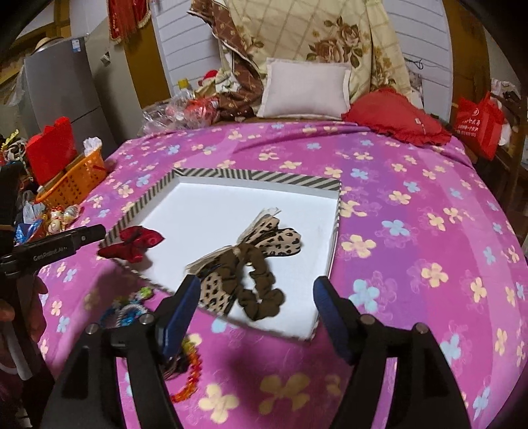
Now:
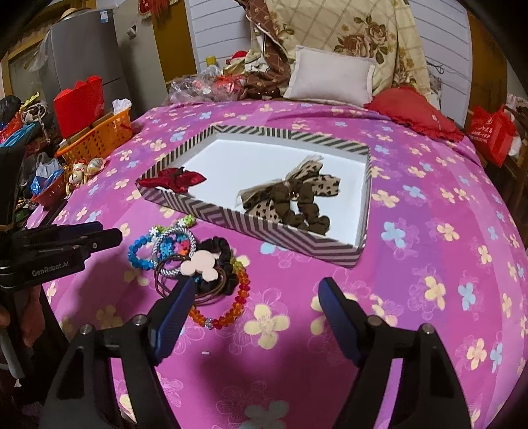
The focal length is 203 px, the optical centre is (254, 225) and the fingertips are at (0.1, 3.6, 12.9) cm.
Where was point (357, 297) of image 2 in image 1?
[311, 378]
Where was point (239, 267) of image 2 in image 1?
[190, 347]
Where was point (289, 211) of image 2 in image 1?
[238, 288]
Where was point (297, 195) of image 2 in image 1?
[248, 263]
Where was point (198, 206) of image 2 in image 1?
[149, 282]
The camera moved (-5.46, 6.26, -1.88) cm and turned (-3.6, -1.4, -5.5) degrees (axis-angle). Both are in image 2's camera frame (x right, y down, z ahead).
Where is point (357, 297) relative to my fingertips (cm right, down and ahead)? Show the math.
Match in image 1: (311, 378)
Lens distortion: too large to triangulate
Estimated depth ≈ 16.0 cm
Right of the camera ≈ 9.5 cm
Down from the camera ≈ 6.6 cm
From the fingertips = (right, down, depth) − fingertips = (9.5, 6.6, 16.0) − (0.1, 3.6, 12.9) = (9.4, 3.0, 3.1) cm
Between the fingers? no
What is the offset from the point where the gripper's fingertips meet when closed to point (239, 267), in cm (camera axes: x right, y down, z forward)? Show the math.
Match in image 1: (190, 347)
Lens distortion: too large to triangulate
Estimated depth ≈ 19.2 cm
Right of the camera = (x − centre x) × depth ÷ focal length = (239 − 254) × 19.2 ÷ 203 = -1.4 cm
Down from the camera = (y − centre y) × depth ÷ focal length = (267 − 225) × 19.2 ÷ 203 = 4.0 cm
From the fingertips = (right, down, depth) − fingertips = (-1.4, 4.0, 19.2) − (0.1, 3.6, 12.9) = (-1.5, 0.4, 6.3) cm
Between the fingers? no
